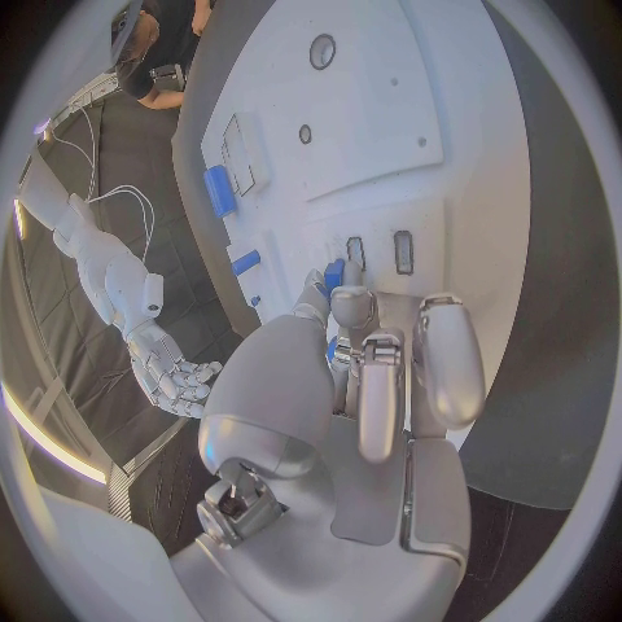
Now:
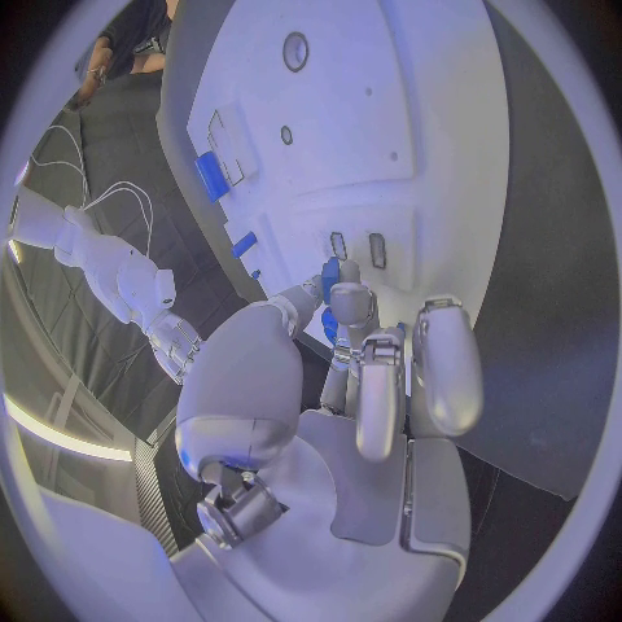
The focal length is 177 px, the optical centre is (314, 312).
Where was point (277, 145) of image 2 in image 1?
[295, 146]
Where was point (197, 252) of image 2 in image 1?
[196, 283]
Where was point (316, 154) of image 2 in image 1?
[337, 149]
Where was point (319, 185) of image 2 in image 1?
[337, 184]
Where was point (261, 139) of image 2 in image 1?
[276, 143]
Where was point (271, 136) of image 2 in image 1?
[288, 138]
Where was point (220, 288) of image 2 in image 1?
[216, 324]
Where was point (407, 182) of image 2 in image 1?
[435, 171]
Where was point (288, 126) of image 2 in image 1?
[308, 124]
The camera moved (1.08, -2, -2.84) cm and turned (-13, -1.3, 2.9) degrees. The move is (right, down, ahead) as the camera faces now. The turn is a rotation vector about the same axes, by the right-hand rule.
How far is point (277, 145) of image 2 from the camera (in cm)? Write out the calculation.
Same point in image 1: (295, 146)
Lens distortion: too large to triangulate
Depth by eye ≈ 12.2 cm
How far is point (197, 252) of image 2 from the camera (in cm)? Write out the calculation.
Same point in image 1: (196, 283)
Lens distortion: too large to triangulate
Depth by eye ≈ 95.0 cm
